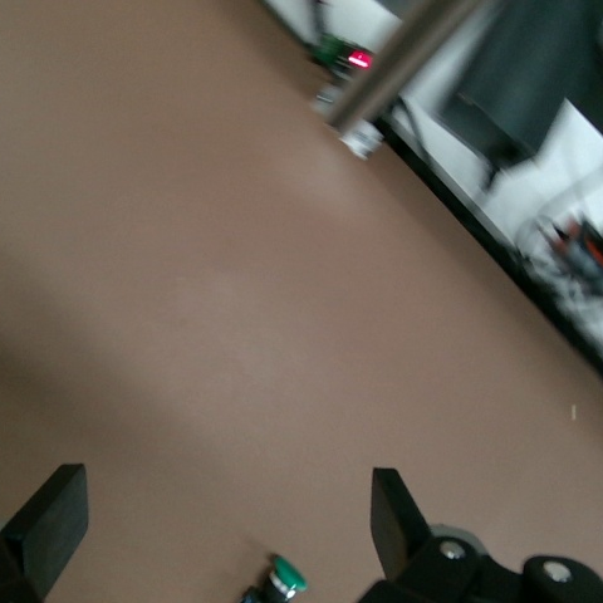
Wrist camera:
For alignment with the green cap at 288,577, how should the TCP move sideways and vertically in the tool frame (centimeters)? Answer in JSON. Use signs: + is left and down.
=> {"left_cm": -3, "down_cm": 23}
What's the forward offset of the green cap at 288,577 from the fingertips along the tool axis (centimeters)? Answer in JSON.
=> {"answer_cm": 27}
